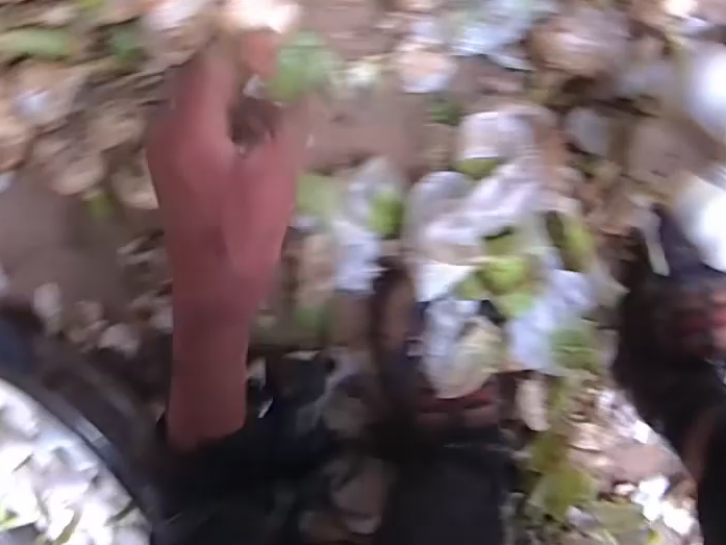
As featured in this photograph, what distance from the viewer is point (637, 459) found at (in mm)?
550

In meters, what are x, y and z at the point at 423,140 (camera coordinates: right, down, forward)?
(0.041, -0.089, 0.424)

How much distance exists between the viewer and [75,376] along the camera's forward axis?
0.511 m

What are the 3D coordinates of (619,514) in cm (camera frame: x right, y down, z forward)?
(23.3, 22.8, 52.4)

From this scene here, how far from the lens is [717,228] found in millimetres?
266

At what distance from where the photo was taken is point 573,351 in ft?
1.461

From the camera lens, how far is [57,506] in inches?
20.82

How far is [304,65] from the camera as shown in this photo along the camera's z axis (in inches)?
16.31

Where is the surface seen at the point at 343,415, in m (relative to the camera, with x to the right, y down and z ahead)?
(-0.015, 0.118, 0.520)

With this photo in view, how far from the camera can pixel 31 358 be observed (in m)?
0.488

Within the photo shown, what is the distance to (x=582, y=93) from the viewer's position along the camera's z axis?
1.271 ft

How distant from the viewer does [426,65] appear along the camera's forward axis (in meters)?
0.401
